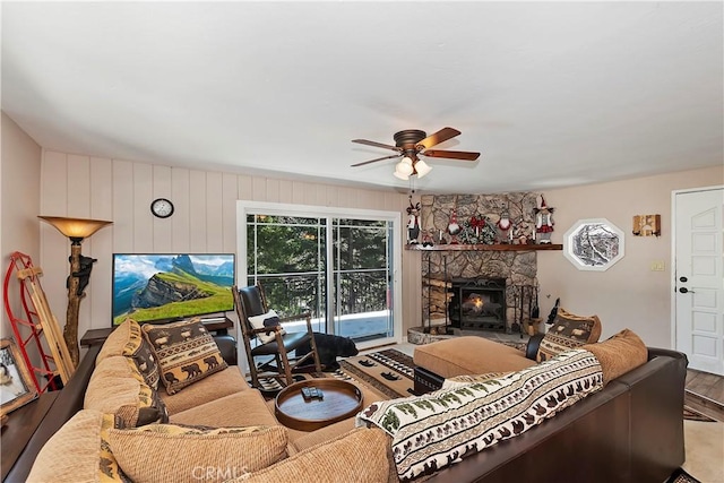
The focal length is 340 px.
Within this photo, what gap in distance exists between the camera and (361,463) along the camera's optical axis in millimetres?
899

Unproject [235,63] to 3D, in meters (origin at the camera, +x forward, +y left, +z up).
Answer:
(1.61, 0.59, 0.84)

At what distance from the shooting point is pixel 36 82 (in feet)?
5.80

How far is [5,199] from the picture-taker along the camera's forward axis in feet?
7.14

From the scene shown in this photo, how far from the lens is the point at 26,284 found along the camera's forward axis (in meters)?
2.46

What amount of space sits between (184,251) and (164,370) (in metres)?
1.68

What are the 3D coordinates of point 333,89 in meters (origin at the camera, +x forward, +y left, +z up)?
(1.88, 0.16, 0.83)

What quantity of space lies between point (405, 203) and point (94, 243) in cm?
390

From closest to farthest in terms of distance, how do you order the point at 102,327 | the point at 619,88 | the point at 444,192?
the point at 619,88, the point at 102,327, the point at 444,192

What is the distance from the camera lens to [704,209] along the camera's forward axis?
381 cm

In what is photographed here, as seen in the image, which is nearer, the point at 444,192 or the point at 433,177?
the point at 433,177

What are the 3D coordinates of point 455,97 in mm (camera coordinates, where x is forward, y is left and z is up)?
(1990, -543, 835)

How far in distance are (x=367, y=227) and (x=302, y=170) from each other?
163 centimetres

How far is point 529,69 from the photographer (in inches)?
66.1

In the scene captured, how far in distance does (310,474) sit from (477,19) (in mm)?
1593

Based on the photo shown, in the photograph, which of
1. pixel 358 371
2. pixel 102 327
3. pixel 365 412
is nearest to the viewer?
pixel 365 412

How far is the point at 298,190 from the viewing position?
4410 millimetres

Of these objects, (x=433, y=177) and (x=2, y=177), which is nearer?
(x=2, y=177)

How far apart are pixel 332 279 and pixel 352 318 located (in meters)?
0.70

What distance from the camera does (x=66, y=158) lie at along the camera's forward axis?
311cm

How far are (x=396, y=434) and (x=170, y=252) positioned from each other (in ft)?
11.0

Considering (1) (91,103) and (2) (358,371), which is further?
(2) (358,371)

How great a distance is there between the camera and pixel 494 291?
5234mm
